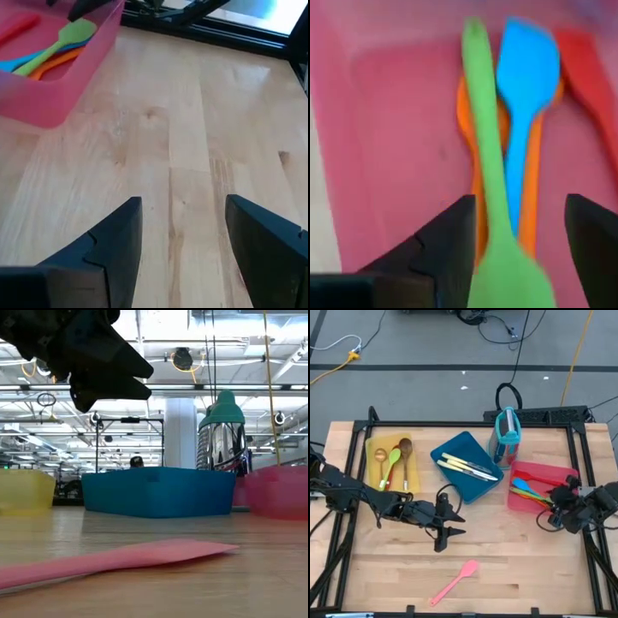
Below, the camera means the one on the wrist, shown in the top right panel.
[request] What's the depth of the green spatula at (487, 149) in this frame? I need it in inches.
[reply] approx. 6.6 inches
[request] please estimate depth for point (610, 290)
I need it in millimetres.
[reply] approx. 73 millimetres
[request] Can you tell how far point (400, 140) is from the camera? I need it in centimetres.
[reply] approx. 18.8 centimetres
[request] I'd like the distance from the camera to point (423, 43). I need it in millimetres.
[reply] approx. 218 millimetres
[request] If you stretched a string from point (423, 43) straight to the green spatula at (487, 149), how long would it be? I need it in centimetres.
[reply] approx. 9.5 centimetres
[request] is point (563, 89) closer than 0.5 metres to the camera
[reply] yes
